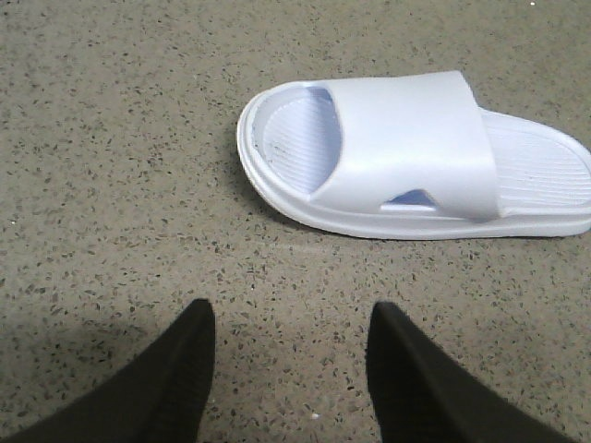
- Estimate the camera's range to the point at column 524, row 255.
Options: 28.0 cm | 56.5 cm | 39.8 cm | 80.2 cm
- 28.0 cm
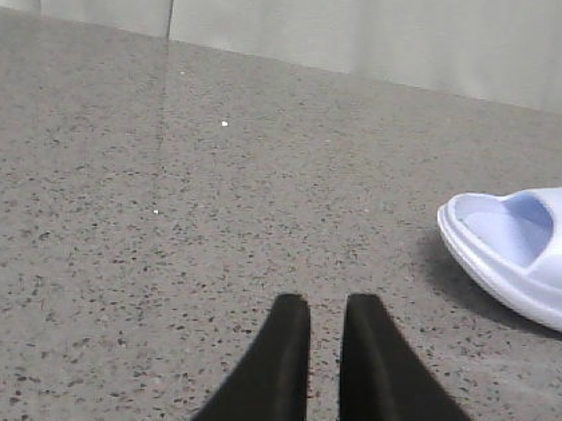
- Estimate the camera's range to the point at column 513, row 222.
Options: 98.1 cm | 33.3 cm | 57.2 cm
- 33.3 cm
